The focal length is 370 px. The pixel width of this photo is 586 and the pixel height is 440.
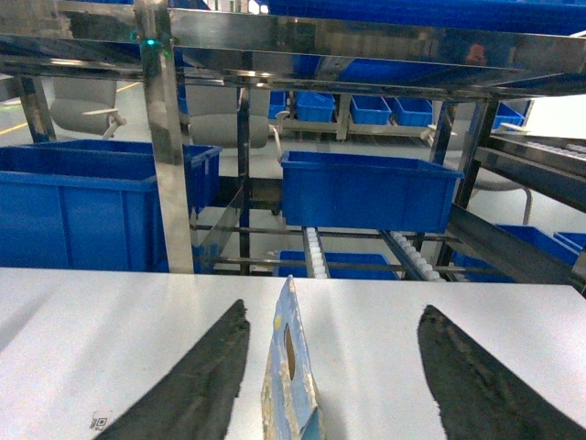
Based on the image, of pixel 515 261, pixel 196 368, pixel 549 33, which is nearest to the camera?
pixel 196 368

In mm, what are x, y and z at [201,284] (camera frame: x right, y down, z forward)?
(-148, 81, 536)

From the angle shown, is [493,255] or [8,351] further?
[493,255]

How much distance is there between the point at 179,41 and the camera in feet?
1.322

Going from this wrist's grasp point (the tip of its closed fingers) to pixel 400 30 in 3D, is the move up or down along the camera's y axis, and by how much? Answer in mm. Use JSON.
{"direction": "up", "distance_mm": 242}

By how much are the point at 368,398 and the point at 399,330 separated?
11.9cm

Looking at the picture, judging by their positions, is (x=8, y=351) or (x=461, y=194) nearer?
(x=8, y=351)

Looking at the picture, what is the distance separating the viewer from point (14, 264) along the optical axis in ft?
2.004

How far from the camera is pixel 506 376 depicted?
74 millimetres

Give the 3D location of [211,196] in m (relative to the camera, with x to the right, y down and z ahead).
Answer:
(-0.282, -0.100, 1.127)

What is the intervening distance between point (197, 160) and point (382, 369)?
65.7 cm

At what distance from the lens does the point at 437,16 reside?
41.0cm

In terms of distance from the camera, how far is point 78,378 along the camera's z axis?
15.33 inches

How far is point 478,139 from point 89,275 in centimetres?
107.4

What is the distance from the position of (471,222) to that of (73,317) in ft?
3.033

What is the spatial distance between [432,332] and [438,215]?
37.21 inches

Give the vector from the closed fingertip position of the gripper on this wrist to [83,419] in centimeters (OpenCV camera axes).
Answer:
(-22.0, 16.0, 24.8)

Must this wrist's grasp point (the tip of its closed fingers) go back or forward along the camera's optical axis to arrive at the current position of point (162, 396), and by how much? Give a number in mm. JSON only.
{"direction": "back", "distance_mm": 36}

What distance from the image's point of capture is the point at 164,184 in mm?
484

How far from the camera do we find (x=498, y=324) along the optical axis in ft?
1.653

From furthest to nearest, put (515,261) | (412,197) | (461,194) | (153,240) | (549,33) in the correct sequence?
(461,194) > (412,197) > (515,261) > (153,240) > (549,33)

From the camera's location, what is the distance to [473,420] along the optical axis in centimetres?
7.4

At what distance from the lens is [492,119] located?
1072 millimetres

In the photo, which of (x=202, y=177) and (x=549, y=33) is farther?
(x=202, y=177)

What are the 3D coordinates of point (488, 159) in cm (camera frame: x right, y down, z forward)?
(54.4, -20.6, 107.2)

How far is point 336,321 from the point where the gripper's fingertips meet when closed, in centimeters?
40.1

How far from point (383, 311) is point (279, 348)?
0.836 ft
